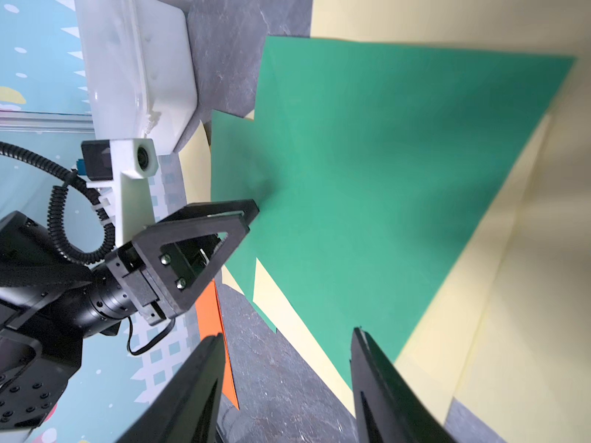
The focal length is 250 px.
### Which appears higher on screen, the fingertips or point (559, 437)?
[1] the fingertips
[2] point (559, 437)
1

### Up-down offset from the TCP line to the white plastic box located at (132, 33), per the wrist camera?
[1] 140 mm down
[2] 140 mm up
2

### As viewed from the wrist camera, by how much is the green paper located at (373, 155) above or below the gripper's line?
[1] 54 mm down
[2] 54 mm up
2

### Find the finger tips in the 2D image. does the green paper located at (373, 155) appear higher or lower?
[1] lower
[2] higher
2

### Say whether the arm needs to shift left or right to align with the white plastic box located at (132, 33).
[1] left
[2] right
1

